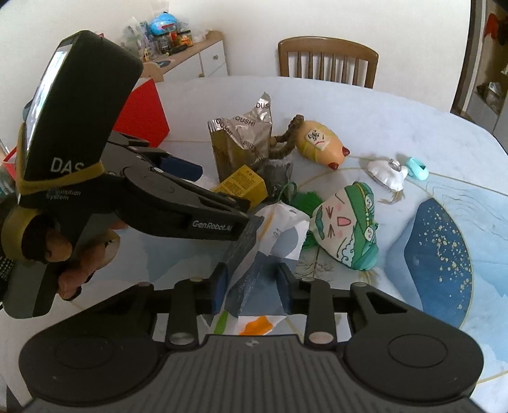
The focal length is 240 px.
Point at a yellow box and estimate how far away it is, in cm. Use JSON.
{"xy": [244, 182], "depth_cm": 23.1}
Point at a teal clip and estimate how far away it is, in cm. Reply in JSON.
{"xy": [417, 169], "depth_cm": 25.9}
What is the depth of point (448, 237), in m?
0.208
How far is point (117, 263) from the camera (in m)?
0.230
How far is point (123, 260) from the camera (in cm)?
23.2
